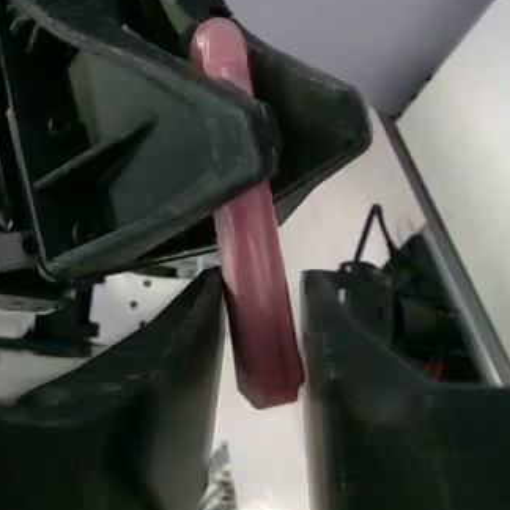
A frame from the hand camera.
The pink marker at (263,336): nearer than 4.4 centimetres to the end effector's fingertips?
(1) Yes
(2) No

1

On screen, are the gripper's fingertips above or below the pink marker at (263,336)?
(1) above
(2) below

1

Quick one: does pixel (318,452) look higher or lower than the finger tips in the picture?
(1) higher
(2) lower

2

